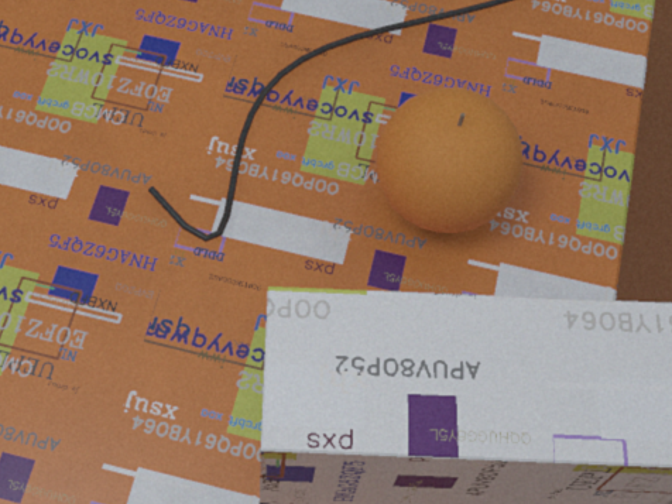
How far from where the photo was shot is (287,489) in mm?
447

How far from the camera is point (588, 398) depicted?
0.41m

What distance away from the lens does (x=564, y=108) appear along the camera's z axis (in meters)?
0.73

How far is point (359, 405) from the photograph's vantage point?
407 mm

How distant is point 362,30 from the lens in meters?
0.74

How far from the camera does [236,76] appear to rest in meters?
0.72

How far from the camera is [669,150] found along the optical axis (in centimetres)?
170.5

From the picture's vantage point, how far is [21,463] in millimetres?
605

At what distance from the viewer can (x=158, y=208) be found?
67.6 cm

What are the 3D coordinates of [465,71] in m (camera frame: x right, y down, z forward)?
(0.083, -0.116, 0.734)
